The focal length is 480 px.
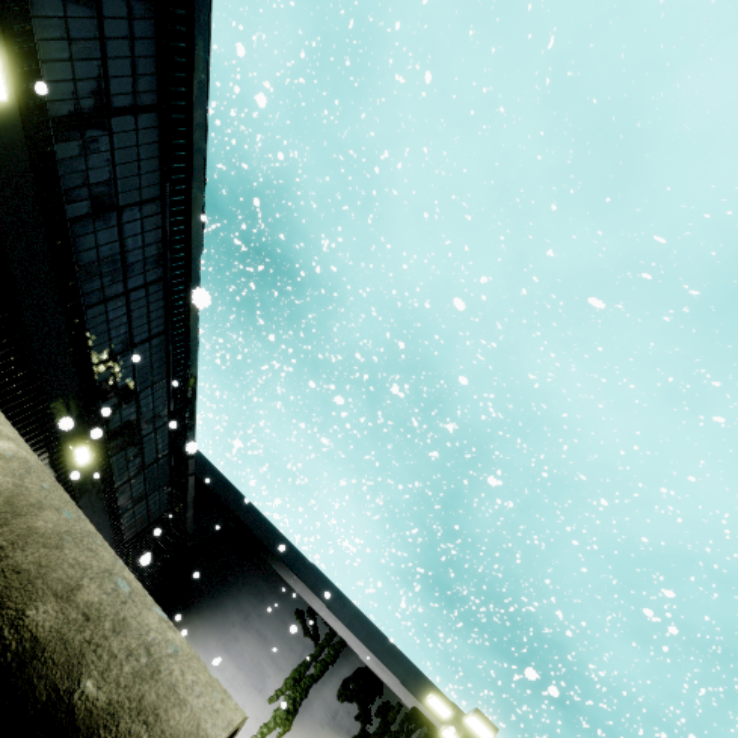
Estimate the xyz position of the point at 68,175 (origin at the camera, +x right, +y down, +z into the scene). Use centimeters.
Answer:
(-361, -232, 541)

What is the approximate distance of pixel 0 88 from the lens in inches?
161

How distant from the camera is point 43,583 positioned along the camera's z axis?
2.08 m

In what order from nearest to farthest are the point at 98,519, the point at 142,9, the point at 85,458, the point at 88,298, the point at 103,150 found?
the point at 142,9, the point at 103,150, the point at 88,298, the point at 85,458, the point at 98,519

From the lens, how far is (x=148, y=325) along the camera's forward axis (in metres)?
8.03

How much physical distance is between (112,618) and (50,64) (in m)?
5.36

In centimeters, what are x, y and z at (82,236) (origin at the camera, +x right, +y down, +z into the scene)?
(-381, -177, 603)

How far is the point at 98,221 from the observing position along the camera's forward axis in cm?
609

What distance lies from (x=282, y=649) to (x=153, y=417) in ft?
34.5

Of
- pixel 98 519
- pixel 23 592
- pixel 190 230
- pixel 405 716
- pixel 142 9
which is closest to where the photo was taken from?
pixel 23 592

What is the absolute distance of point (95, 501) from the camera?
9.66m

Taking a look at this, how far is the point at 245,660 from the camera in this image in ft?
51.4

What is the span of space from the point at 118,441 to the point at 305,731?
1134 cm

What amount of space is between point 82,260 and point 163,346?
2.68 meters

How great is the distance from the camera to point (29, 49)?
4248mm

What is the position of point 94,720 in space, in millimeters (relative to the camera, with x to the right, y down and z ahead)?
(-1048, 1330, 1821)

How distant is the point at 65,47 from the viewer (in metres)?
4.60

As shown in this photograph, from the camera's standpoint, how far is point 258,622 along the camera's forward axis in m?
16.5

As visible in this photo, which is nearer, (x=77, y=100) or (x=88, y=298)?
(x=77, y=100)

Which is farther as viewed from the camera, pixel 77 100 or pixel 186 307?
pixel 186 307

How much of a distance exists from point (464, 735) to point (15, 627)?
15433 mm

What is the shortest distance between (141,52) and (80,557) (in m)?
5.61

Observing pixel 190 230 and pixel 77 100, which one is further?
pixel 190 230
